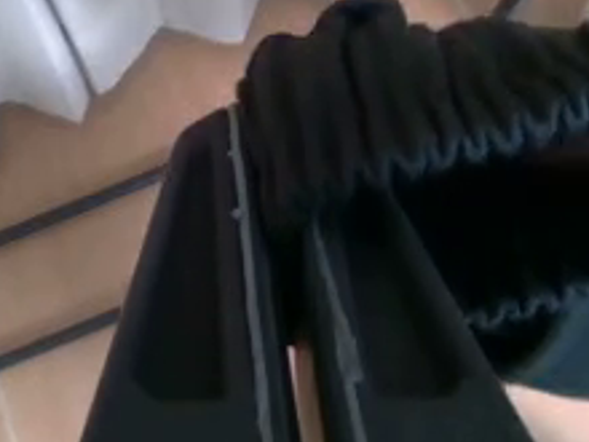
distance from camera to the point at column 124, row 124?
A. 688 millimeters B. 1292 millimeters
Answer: B. 1292 millimeters
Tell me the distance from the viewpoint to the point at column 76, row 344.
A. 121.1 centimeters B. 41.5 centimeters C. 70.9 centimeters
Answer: A. 121.1 centimeters
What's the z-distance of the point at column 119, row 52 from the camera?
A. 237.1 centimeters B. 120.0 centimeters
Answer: B. 120.0 centimeters
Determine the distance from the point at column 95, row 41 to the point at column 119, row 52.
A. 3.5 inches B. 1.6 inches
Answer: A. 3.5 inches
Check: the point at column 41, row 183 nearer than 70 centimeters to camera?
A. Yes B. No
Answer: B. No
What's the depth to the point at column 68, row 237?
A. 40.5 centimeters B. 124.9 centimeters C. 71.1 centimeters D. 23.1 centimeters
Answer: B. 124.9 centimeters
